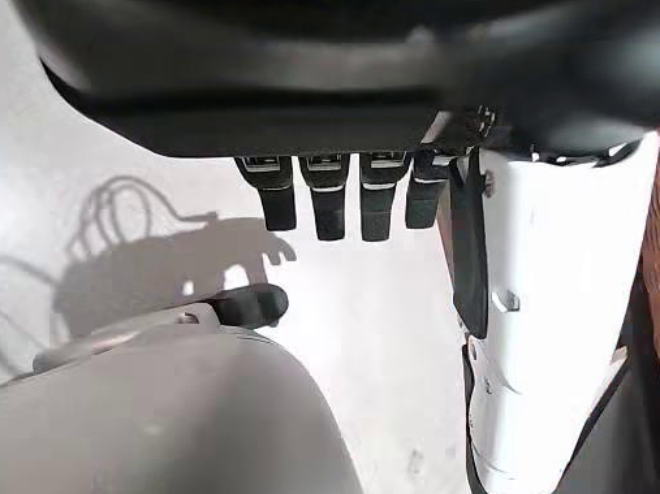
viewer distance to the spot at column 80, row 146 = 577 mm
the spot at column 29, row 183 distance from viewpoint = 569 mm
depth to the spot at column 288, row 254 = 596 mm
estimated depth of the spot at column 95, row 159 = 578 mm
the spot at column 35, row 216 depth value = 568 mm
